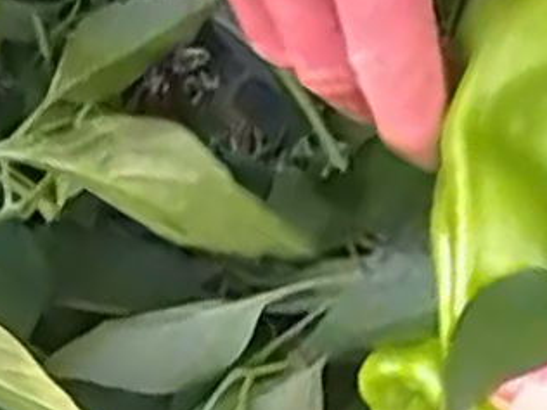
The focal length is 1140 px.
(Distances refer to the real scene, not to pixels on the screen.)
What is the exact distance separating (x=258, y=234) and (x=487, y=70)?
7.2cm

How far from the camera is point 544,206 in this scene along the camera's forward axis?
285 mm

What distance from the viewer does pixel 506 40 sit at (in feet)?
0.966

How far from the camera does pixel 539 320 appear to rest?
271 mm

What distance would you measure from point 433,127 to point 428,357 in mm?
63

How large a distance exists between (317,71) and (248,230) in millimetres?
46

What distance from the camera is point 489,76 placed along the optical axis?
0.291 metres

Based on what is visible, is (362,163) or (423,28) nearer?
(423,28)

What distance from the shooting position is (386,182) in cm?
40.5

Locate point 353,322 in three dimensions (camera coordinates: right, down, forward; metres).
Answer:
(0.025, 0.036, 0.351)

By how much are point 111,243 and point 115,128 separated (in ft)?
0.398

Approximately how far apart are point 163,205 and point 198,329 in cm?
6.5

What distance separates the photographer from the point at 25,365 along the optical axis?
0.294m

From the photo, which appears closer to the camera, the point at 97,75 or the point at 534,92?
the point at 534,92

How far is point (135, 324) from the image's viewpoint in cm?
36.5

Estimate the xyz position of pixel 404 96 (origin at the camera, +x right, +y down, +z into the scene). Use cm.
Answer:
(3.2, -2.7, 28.9)

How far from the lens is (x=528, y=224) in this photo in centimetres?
28.0

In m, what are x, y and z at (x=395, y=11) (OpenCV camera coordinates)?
(0.029, -0.046, 0.278)

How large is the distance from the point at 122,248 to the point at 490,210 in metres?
0.166

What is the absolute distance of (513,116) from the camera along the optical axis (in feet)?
0.970
